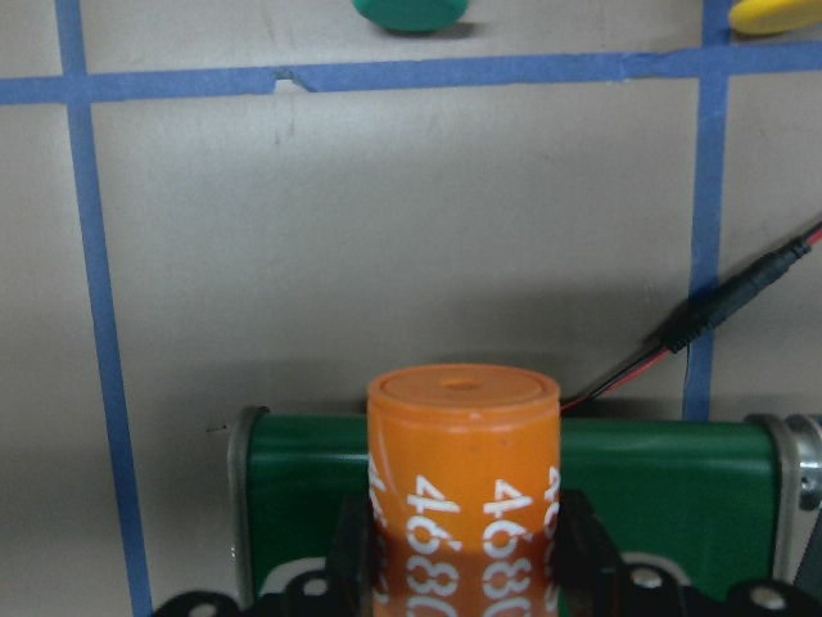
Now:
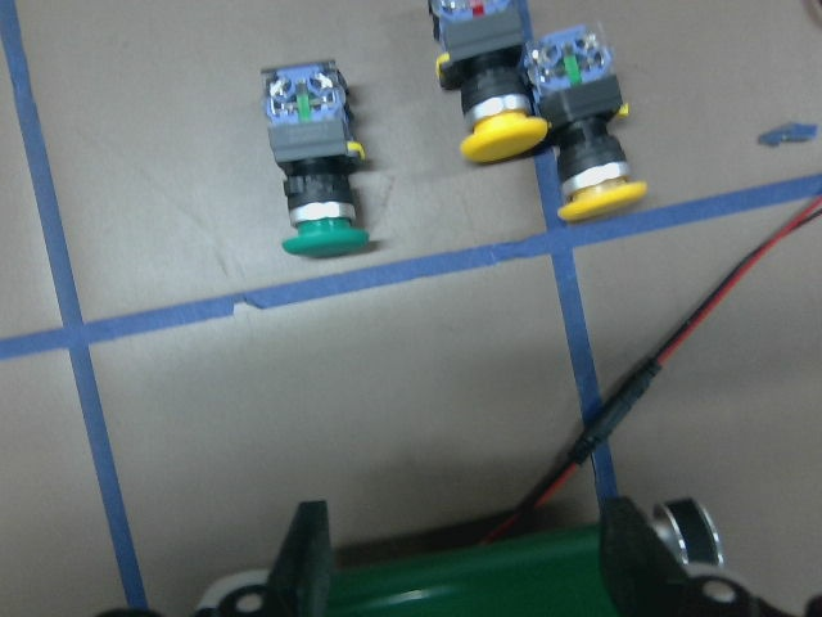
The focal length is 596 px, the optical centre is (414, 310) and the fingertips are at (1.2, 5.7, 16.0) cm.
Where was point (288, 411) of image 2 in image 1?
[323, 228]
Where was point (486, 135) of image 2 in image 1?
out of view
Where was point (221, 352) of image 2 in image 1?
[252, 140]
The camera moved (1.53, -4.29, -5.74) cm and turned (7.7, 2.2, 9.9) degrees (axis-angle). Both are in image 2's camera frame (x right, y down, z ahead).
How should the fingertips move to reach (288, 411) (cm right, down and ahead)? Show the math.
In image 1: (323, 228)
Lens distortion: small
Without the rotation = (323, 228) rotated by (-7.7, -2.2, -9.9) degrees = (294, 327)
Disparity in y = 327 - 411 = -84 px
Pixels from centre = 327 - 310 = 17 px
Depth = (focal length * move down - pixels from centre * move ahead) / disparity = (596 * (-4.29) - 17 * (-5.74)) / (-84) = (-2556.84 - (-97.58)) / (-84) = -2459.26 / (-84) = 29.3 cm
Right of the camera = (x - centre x) * depth / focal length = (288 - 414) * 29.3 / 596 = -6.2 cm
Down from the camera = (y - centre y) * depth / focal length = (411 - 310) * 29.3 / 596 = 5.0 cm
Offset = (right, down, depth) - fingertips = (-6.2, 5.0, 29.3) - (1.2, 5.7, 16.0) = (-7.4, -0.7, 13.3) cm
Between the fingers? no
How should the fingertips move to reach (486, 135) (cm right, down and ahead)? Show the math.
In image 1: out of view, so can't triangulate
Depth: about 24.9 cm
Right of the camera = (x - centre x) * depth / focal length = (486 - 414) * 24.9 / 596 = 3.0 cm
Down from the camera = (y - centre y) * depth / focal length = (135 - 310) * 24.9 / 596 = -7.3 cm
Offset = (right, down, depth) - fingertips = (3.0, -7.3, 24.9) - (1.2, 5.7, 16.0) = (1.8, -13.0, 8.9) cm
Between the fingers? no
